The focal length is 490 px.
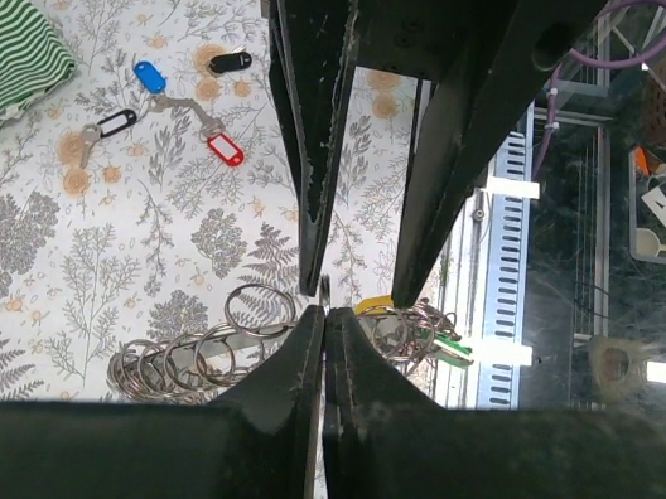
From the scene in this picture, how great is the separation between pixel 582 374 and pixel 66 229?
0.546 meters

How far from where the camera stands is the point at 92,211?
518 millimetres

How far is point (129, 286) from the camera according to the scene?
498 millimetres

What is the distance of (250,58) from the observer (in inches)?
22.17

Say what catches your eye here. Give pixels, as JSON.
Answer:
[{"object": "keyring", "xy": [198, 357]}]

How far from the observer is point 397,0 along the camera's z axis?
0.431 ft

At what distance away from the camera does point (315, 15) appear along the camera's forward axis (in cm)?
10.2

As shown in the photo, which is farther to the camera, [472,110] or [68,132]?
[68,132]

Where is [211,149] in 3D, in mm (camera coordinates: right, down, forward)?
(-133, -109, 536)

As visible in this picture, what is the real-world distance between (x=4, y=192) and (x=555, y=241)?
589 millimetres

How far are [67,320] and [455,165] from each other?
1.584 ft

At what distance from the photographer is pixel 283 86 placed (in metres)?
0.157

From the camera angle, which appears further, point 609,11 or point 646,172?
point 609,11

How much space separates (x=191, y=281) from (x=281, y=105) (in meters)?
0.372

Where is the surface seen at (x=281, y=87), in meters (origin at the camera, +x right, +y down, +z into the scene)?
(-0.016, -0.052, 0.158)

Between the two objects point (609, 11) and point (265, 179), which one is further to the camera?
point (609, 11)

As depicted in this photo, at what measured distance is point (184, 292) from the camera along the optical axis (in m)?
0.496

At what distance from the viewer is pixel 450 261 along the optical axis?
1.662 feet
